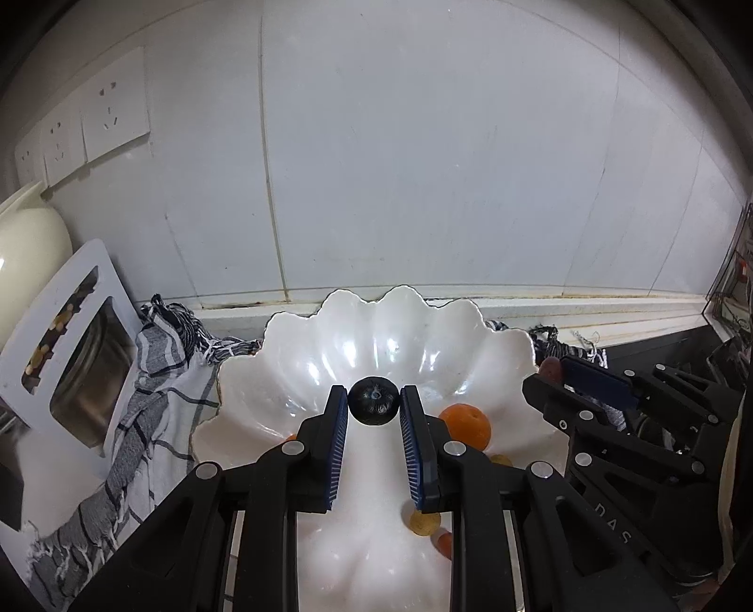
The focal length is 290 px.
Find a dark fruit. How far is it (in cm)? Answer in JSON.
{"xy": [372, 398], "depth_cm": 11.5}
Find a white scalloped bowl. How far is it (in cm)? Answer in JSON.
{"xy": [359, 557], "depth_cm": 15.2}
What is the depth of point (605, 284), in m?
0.320
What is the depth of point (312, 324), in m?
0.253
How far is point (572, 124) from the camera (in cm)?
17.6
